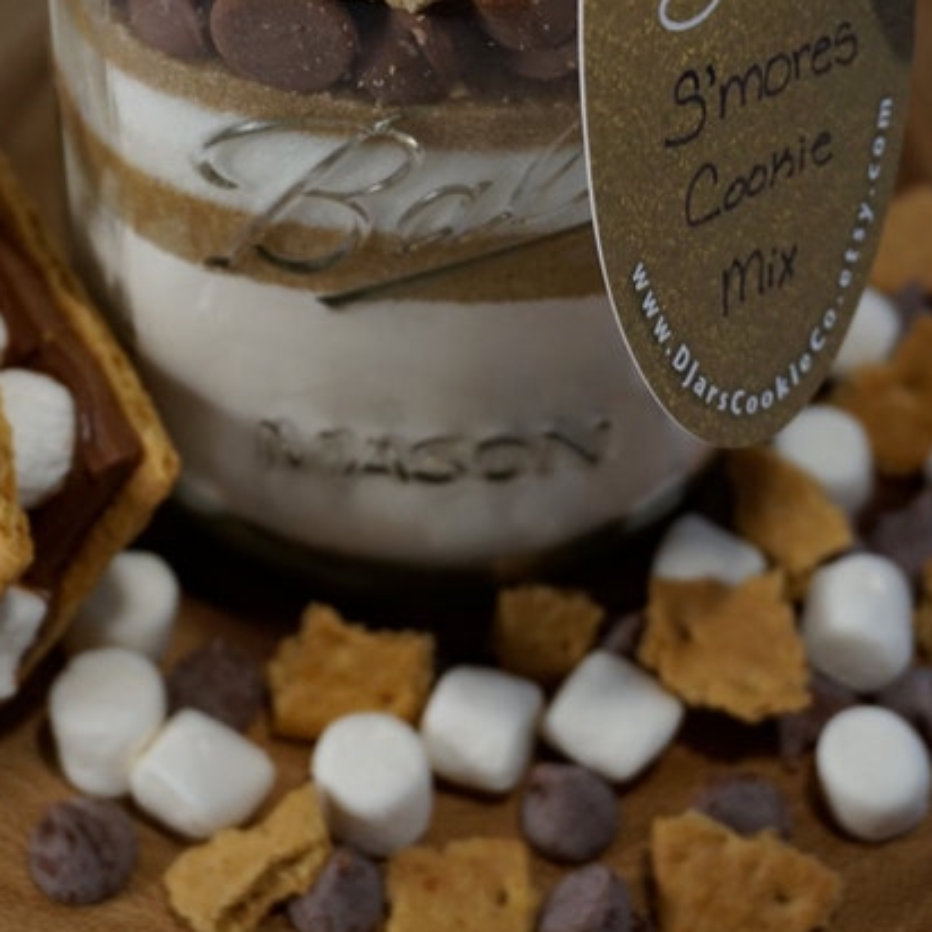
Prompt: What distance separates the gold gift tag located at x=731, y=64 from the scattered graham cracker crumb located at x=736, y=894?
Response: 4.7 inches.

Prompt: Please compute the straight-line distance between the graham cracker piece located at x=91, y=342 and the point at x=822, y=571.
Response: 4.4 inches.

Prompt: Quick one: depth of the point at x=874, y=150?
Response: 18.7 inches.

Prompt: Estimate how far from the lens the gold gift tag is.
Response: 17.5 inches.

Prompt: What is the true 3D distance from the point at x=238, y=519 to the point at x=734, y=315?
Response: 4.2 inches.

Prompt: How far is the graham cracker piece located at x=91, y=342 from me, looking through this camera?
Response: 20.1 inches.

Prompt: From the camera, how far is the scattered graham cracker crumb located at x=736, y=894?
Response: 19.1 inches.

